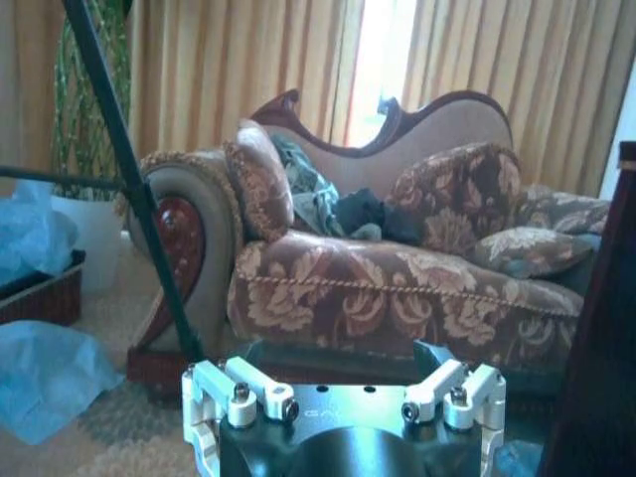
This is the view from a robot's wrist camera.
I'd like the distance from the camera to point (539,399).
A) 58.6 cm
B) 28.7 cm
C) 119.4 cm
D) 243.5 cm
C)
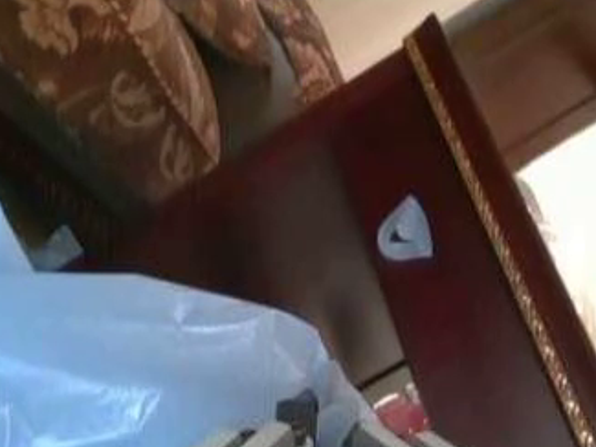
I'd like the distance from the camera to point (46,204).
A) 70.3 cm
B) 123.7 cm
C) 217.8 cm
B)
